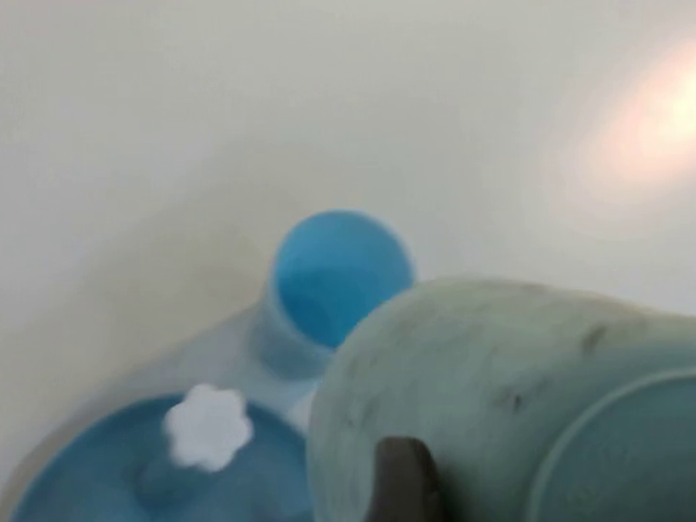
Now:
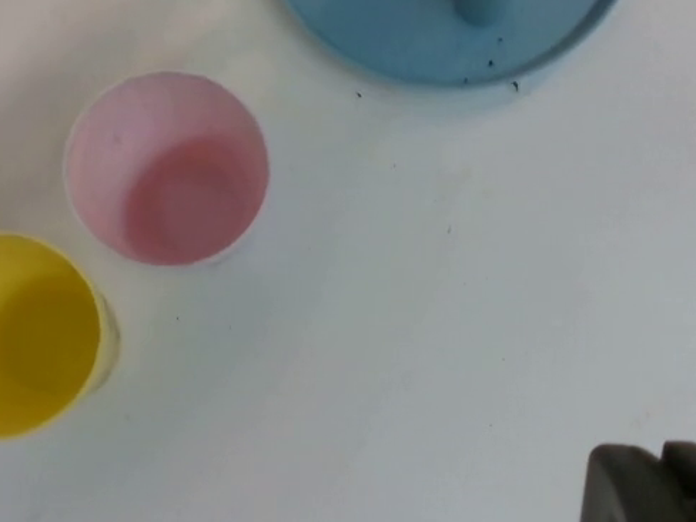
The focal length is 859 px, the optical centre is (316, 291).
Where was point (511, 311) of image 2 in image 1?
out of view
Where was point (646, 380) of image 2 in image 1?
out of view
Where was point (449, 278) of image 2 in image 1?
out of view
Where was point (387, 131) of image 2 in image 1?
out of view
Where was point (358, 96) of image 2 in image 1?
out of view
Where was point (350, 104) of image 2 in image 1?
out of view
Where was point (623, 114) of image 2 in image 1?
out of view
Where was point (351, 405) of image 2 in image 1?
out of view
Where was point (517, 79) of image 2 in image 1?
out of view
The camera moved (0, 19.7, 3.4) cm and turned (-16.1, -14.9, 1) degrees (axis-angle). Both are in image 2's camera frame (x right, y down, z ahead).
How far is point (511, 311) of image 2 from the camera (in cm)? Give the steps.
Match in image 1: out of view, so can't triangulate
Estimated depth ≈ 41.3 cm
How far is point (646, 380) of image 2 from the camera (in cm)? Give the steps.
Match in image 1: out of view, so can't triangulate
Estimated depth ≈ 41.0 cm
